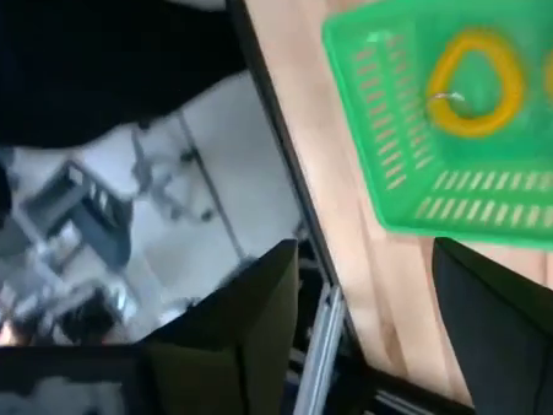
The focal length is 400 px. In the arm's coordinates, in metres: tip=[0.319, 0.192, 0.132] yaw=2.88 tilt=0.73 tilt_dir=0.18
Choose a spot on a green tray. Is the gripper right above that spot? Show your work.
Green tray: at (548, 186)
Where the gripper would land: (530, 100)
Error right in the image: about 0.022 m
Error up in the image: about -0.031 m
Image right, in the arm's axes = (cos(yaw), sin(yaw)) = (cos(2.88), sin(2.88)) = (-0.966, 0.259)
Image up, in the arm's axes = (-sin(yaw), cos(yaw)) = (-0.259, -0.966)
Move = error right * image right + error up * image up = 0.022 * (-0.966, 0.259) + (-0.031) * (-0.259, -0.966) = (-0.013, 0.036) m
New position = tip + move = (0.319, 0.192) + (-0.013, 0.036) = (0.306, 0.228) m
Length of the move = sqrt((-0.013)^2 + 0.036^2) = 0.038 m
Lined up (within 0.02 m)? 0.038 >= 0.02, so no
